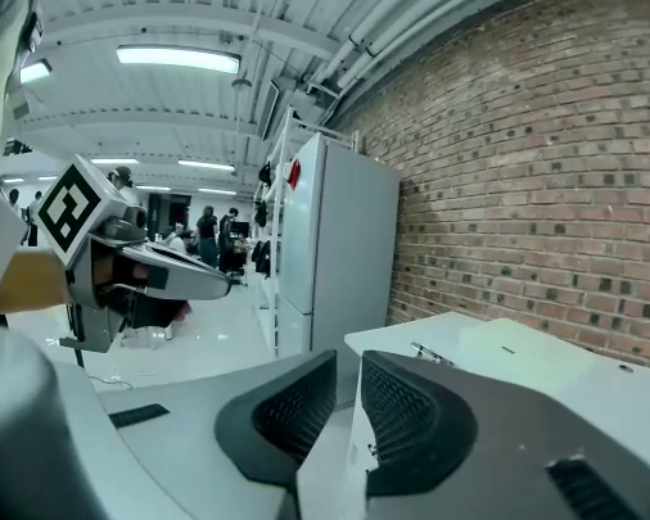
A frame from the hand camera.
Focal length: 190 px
Question: Please tell me the depth of the point at (391, 249) as seen from the camera.
Answer: 107 cm

Question: Which is the closer of the two, the point at (212, 342) or the point at (402, 315)?
Answer: the point at (402, 315)

Question: Checking: how far is the point at (412, 338) from my camera right now?
Answer: 54 cm

Question: What depth would a depth sensor at the camera report for the point at (226, 118)?
Answer: 246 cm

Question: At what distance from the camera does the point at (177, 150) appear?
Answer: 339 cm

